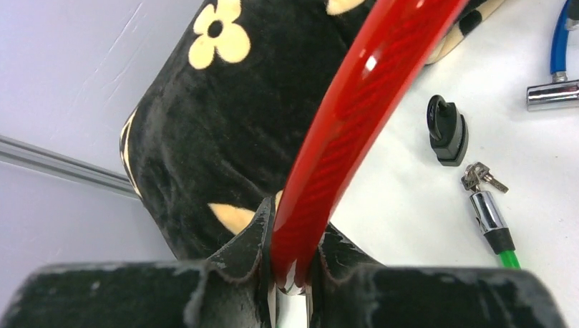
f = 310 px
Prompt: Work out whether point <555, 264> or point <260, 165> is the more distant one. Answer in a sentence.
Response: Of the pair point <555, 264> and point <260, 165>, the one farther out is point <260, 165>.

Prompt: whether point <383, 98> is farther from the viewer than point <48, 155>
Response: No

Prompt: I want to know how far point <517, 77> is from the camera. Answer in a sentence.
Response: The camera is separated from point <517, 77> by 0.328 m.

Prompt: 0.17 m: is point <434, 176> farther than that from the camera?
Response: Yes

Prompt: How much distance separates the camera from point <381, 166>? Answer in a sentence.
Response: The camera's distance to point <381, 166> comes out to 0.393 m.

